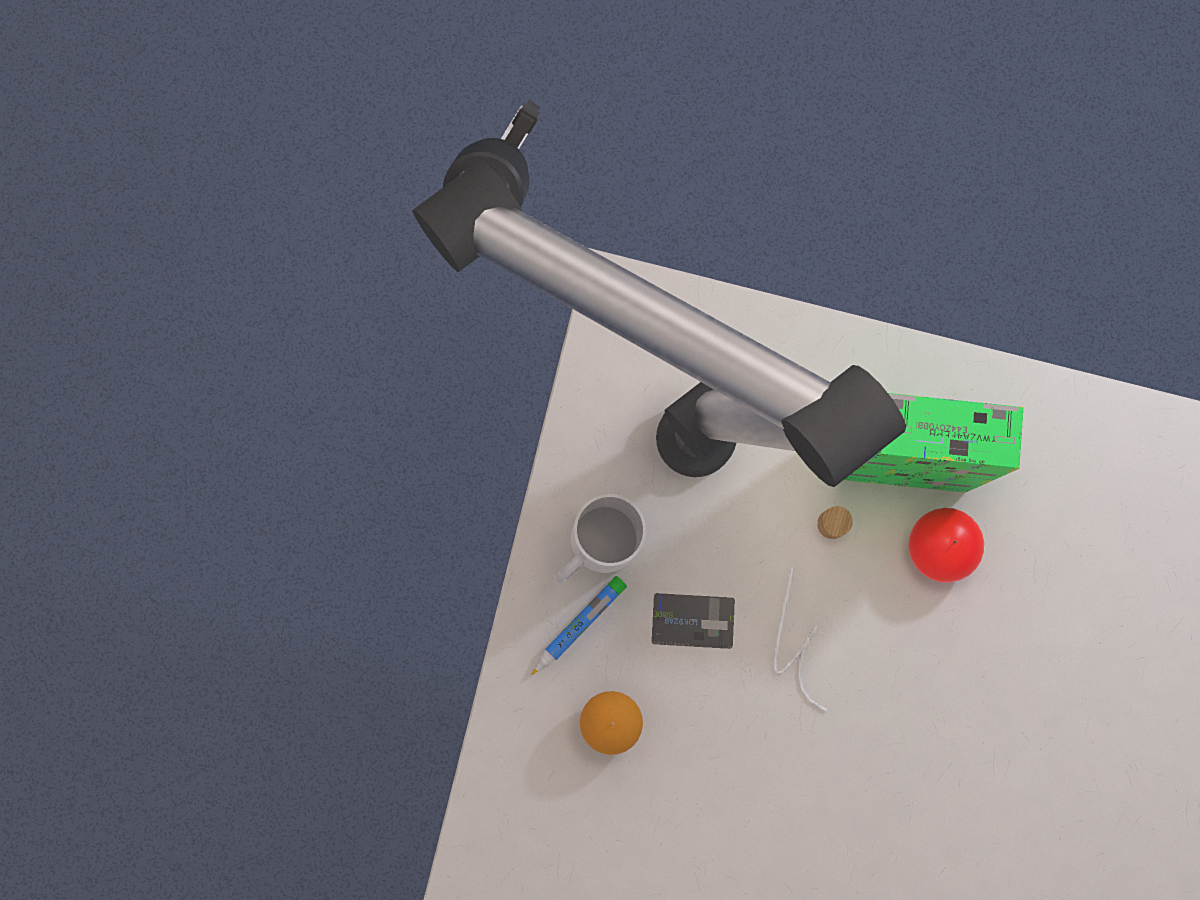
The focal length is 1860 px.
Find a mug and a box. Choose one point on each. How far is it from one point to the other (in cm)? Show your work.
Mug: pixel (605, 535), depth ≈ 196.9 cm
Box: pixel (948, 445), depth ≈ 178.4 cm
Offset in the image plane ≈ 34.1 cm
Depth offset = 196.9 - 178.4 = 18.5 cm
Total distance = √(offset in the image plane² + depth offset²) = √(34.1² + 18.5²) = 38.8 cm
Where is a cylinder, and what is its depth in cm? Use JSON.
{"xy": [835, 522], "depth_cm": 195.3}
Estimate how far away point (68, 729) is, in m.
2.803
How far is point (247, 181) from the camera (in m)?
2.925
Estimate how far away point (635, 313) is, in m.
1.444
